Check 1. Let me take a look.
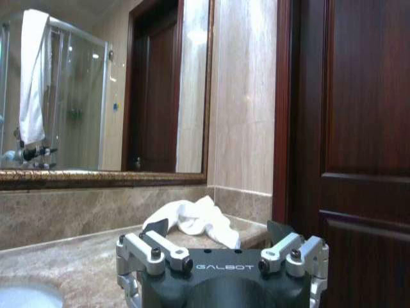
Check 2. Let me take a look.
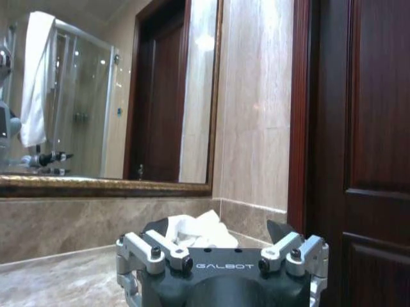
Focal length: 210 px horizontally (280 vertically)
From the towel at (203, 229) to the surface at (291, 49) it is 74.7 cm.
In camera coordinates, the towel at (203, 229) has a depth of 82.4 cm.
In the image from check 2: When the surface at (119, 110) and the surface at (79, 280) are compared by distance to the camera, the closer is the surface at (79, 280).
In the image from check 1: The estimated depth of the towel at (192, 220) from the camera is 90.9 cm.
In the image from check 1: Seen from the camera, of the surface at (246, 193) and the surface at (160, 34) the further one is the surface at (160, 34).
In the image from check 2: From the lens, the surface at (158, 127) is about 177.2 cm away.
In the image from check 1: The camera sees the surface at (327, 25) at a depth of 104.3 cm.
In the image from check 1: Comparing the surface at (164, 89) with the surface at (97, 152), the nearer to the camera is the surface at (164, 89).
